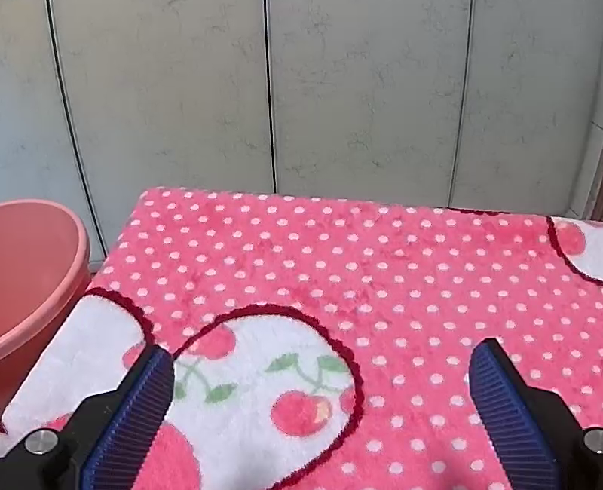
What is the distance between pixel (458,55) and pixel (347,414), measured point to point?
(A) 132 cm (B) 218 cm (C) 49 cm (D) 80 cm
D

Estimate how far pixel (513,146) lies from pixel (210,318) in the physical scene.
(A) 157 cm (B) 91 cm (C) 473 cm (D) 273 cm
B

checking depth order, pixel (513,146) or pixel (5,79) nearer the camera?
(A) pixel (5,79) (B) pixel (513,146)
A

